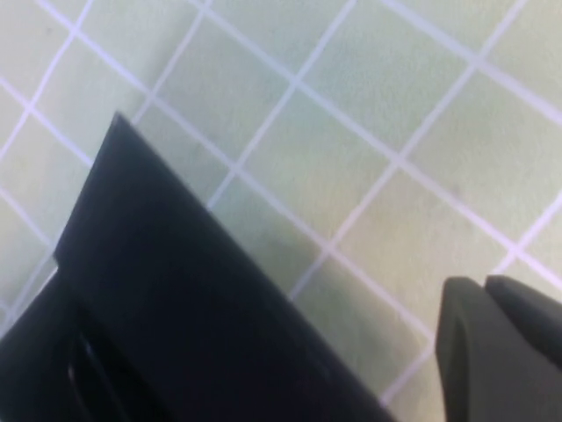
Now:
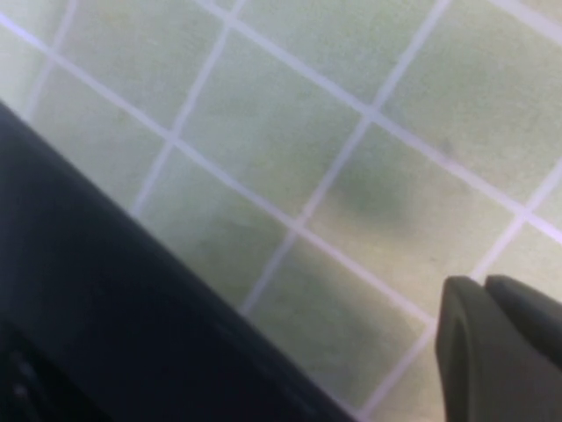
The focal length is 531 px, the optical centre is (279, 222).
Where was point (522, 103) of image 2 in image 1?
[519, 162]
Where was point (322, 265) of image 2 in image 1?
[347, 281]
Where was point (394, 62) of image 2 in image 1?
[420, 123]
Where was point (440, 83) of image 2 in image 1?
[455, 142]
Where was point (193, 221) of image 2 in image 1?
[244, 236]
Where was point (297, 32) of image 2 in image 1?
[346, 95]
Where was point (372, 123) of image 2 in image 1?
[399, 168]
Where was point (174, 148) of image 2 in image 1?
[236, 176]
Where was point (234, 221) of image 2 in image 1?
[278, 238]
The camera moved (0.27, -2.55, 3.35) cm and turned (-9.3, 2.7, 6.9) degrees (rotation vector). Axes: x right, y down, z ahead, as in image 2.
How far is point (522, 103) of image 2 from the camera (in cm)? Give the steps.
Match in image 1: (519, 162)
Lens distortion: small
Without the rotation = (519, 162) rotated by (9.3, -2.7, -6.9) degrees = (483, 47)
Disparity in y = 47 - 103 = -56 px
Pixels from centre = 47 - 222 = -175 px
Depth = (focal length × move down - pixels from centre × move ahead) / disparity = (531 × (-2.55) - (-175) × 3.35) / (-56) = (-1354.05 - (-586.25)) / (-56) = -767.8 / (-56) = 13.7 cm
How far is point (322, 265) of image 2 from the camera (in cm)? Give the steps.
Match in image 1: (347, 281)
Lens distortion: small
Without the rotation = (347, 281) rotated by (9.3, -2.7, -6.9) degrees = (323, 188)
Disparity in y = 188 - 265 = -77 px
Pixels from centre = 188 - 222 = -34 px
Depth = (focal length × move down - pixels from centre × move ahead) / disparity = (531 × (-2.55) - (-34) × 3.35) / (-77) = (-1354.05 - (-113.9)) / (-77) = -1240.15 / (-77) = 16.1 cm
